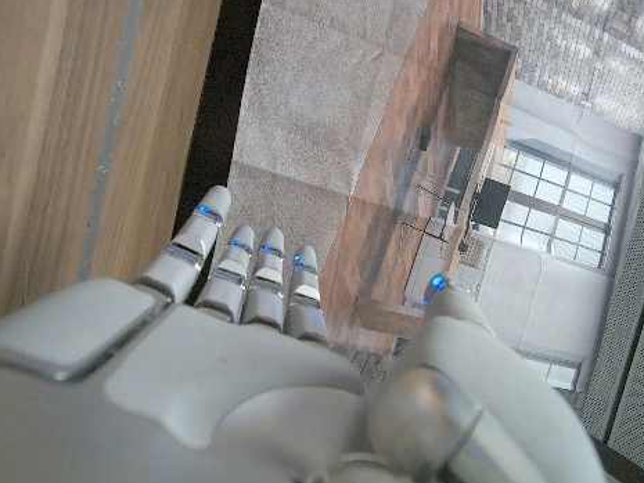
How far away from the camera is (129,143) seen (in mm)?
290

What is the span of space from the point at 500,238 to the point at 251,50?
0.519 metres

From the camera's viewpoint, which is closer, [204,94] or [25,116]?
[25,116]

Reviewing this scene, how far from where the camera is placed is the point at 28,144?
0.172 m

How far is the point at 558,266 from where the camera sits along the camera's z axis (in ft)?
1.979

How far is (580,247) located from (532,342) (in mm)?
199

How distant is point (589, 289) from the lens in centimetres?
62.3

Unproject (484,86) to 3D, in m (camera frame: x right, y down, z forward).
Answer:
(0.279, -0.246, 0.537)

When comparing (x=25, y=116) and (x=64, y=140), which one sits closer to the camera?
(x=25, y=116)

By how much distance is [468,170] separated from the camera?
1.794 ft

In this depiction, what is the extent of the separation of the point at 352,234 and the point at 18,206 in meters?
0.408

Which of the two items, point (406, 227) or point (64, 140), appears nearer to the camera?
point (64, 140)

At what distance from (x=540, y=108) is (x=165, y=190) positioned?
2.121 ft

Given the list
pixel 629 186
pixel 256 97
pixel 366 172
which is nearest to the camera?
pixel 256 97

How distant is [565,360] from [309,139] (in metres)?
0.658

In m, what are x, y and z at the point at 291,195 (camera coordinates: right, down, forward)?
(-0.049, -0.067, 0.490)

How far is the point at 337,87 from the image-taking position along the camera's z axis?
489 mm

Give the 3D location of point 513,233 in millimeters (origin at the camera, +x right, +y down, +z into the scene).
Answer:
(358, -14, 577)

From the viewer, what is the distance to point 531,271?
0.592m

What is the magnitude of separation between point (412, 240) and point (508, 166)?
22.0cm

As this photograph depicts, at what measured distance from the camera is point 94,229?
0.856 ft

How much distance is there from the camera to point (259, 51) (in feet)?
1.521

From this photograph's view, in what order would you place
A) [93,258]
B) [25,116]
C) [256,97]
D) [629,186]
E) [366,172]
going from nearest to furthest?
[25,116]
[93,258]
[256,97]
[366,172]
[629,186]
